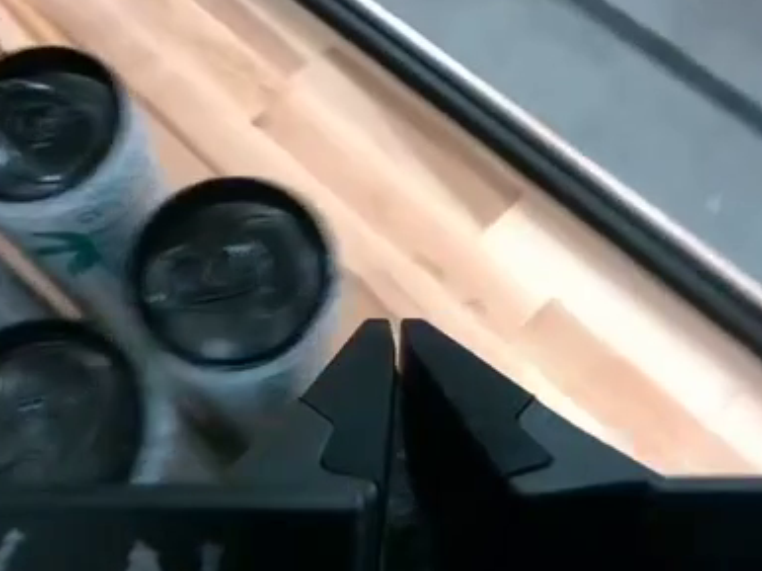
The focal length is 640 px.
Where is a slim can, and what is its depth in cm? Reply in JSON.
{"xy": [44, 135], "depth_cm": 18.1}
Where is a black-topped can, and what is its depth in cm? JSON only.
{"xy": [48, 415], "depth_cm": 14.8}
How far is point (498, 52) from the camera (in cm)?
161.1
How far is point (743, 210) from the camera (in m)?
1.424
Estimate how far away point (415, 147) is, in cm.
42.2
